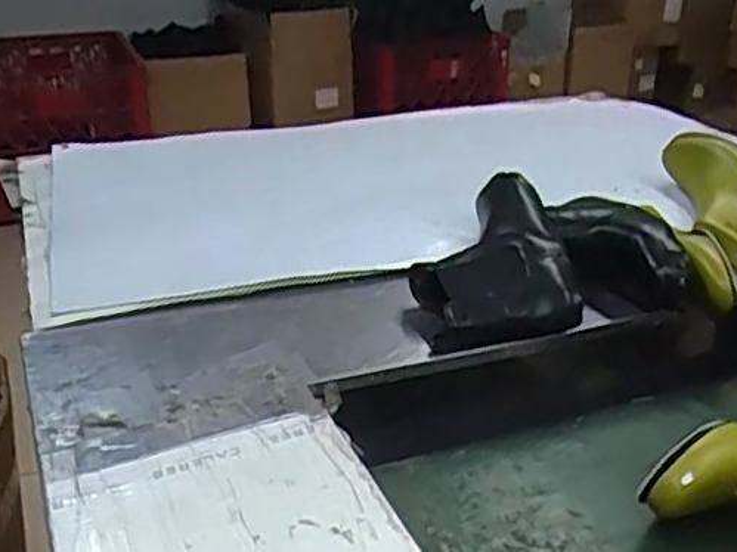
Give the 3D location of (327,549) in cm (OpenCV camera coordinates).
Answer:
(-2.9, 19.1, 62.6)

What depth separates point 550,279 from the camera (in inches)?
35.58

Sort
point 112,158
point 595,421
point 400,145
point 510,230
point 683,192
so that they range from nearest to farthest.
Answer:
point 595,421
point 510,230
point 683,192
point 112,158
point 400,145

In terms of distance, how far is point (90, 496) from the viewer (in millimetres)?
692

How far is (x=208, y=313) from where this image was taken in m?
0.956

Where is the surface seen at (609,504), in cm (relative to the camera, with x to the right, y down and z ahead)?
(19.7, 18.7, 72.9)

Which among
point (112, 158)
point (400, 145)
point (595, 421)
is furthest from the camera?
point (400, 145)

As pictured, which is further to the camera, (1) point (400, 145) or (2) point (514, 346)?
(1) point (400, 145)

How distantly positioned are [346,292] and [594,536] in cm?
40.9

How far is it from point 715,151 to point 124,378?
2.627 ft

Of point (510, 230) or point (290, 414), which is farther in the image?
point (510, 230)

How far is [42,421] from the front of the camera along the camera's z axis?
0.784 m

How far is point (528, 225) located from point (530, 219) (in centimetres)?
2.3

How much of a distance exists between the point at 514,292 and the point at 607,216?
18.4 cm

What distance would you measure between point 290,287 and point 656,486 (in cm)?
49.2

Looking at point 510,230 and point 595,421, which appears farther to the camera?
point 510,230

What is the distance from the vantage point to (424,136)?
61.45 inches

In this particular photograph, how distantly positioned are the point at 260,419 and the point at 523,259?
0.327 m

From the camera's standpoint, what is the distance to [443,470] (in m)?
0.779

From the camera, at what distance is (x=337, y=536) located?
63.4 centimetres

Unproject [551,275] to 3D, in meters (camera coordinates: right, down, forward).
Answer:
(0.190, -0.001, 0.924)

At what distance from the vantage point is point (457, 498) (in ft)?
2.414

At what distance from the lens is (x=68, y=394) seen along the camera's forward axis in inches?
32.48
